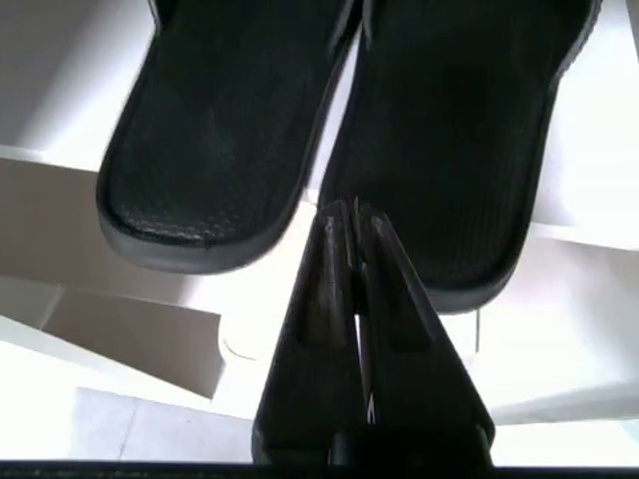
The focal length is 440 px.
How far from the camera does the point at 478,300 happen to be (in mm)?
196

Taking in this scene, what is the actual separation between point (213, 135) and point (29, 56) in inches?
5.67

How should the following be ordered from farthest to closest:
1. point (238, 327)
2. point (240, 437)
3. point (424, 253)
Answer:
1. point (240, 437)
2. point (238, 327)
3. point (424, 253)

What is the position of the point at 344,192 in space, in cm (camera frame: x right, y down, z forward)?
(1.2, -2.3, 21.4)

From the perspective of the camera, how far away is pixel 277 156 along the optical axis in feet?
0.726

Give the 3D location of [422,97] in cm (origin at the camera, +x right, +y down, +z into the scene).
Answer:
(5.5, -7.6, 23.2)

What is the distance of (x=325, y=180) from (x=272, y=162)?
0.028 meters

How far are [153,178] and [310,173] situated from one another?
0.262 feet

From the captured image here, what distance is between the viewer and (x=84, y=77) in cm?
26.1

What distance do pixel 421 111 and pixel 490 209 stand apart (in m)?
0.064

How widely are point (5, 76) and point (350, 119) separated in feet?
0.696

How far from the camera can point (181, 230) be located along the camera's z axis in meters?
0.208

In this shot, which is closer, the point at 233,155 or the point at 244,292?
the point at 233,155

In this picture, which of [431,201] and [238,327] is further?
[238,327]

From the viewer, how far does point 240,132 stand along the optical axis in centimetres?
22.7

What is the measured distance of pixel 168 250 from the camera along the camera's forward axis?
20.5 centimetres

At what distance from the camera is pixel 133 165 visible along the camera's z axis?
0.222 metres

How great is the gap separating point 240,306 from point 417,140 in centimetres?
28.3

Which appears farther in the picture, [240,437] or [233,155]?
[240,437]

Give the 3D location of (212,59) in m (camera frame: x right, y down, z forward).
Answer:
(-0.062, -0.103, 0.246)

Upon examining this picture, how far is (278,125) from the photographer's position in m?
0.228

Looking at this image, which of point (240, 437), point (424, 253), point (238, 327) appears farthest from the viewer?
point (240, 437)

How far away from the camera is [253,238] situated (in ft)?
0.675
